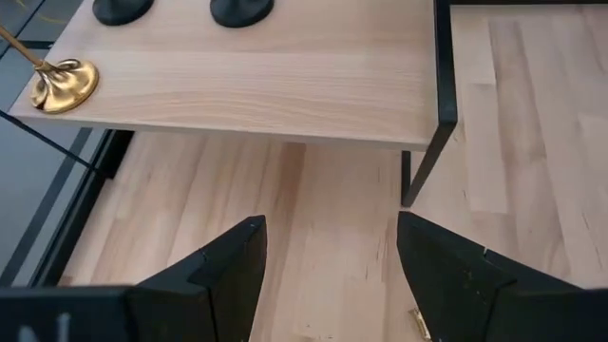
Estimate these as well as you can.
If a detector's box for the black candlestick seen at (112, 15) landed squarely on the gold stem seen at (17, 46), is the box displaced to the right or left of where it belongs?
left

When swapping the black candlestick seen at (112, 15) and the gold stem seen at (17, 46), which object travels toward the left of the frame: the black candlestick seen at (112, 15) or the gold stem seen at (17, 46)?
the black candlestick

